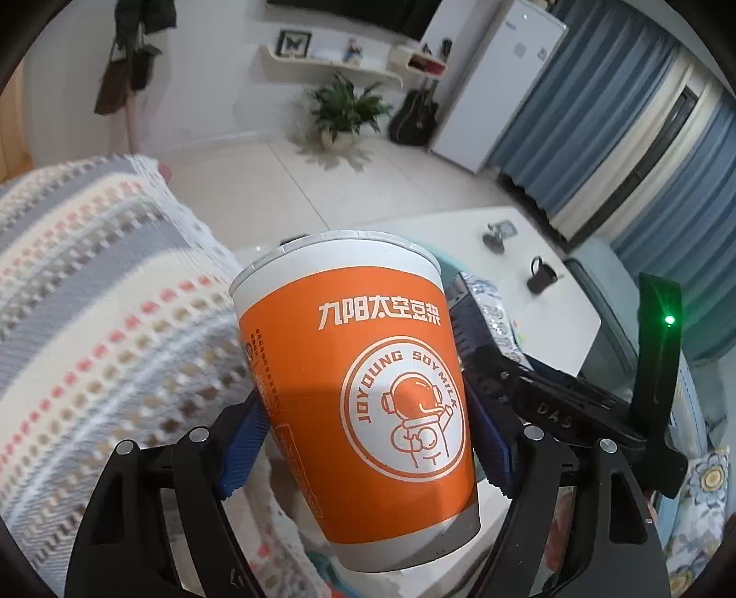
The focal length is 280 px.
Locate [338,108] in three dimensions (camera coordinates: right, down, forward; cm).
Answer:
(-16.7, -110.2, 131.0)

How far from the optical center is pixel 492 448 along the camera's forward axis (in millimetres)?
75

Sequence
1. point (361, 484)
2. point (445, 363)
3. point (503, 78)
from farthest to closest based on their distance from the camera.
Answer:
point (503, 78)
point (445, 363)
point (361, 484)

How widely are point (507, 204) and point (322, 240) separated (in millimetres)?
2547

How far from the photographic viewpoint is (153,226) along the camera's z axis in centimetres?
13.2

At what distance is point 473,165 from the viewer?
2141mm

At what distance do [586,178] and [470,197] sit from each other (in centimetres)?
107.7

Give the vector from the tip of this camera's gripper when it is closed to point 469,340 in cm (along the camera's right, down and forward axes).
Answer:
(7.6, -0.8, 7.2)

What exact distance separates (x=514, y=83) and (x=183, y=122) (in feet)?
7.515

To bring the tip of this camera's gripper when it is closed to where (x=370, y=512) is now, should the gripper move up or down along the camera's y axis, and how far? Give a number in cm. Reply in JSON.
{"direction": "down", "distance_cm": 2.7}

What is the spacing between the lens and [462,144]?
2017 mm

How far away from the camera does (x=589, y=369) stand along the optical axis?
1.249m

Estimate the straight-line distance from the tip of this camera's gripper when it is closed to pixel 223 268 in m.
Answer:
0.109

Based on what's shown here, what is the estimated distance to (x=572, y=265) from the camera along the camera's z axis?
1.170m

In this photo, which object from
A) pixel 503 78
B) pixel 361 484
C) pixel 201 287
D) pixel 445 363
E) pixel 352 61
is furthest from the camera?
pixel 503 78

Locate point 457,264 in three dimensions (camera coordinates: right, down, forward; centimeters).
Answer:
(10.7, -4.8, 33.0)

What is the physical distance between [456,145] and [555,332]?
6.329 ft

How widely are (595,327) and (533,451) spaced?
3.981 ft

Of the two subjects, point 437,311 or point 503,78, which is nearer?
point 437,311

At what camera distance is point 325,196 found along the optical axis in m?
1.368

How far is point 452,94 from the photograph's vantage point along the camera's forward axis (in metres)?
1.900

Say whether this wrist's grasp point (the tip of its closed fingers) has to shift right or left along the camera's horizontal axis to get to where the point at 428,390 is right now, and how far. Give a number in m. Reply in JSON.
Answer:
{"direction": "right", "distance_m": 0.019}

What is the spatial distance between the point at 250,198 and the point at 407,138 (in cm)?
150.5

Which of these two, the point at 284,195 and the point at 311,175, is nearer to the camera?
the point at 284,195

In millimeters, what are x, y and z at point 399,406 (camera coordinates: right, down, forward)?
(9, 29, 78)

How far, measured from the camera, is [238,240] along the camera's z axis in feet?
3.446

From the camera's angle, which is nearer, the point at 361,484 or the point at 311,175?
the point at 361,484
